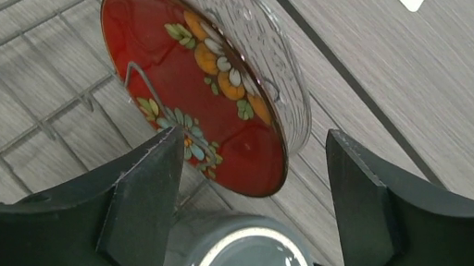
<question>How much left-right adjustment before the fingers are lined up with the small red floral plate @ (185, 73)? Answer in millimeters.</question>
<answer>42mm left</answer>
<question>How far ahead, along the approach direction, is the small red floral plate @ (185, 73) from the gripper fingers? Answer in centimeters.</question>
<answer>approximately 6.6cm</answer>
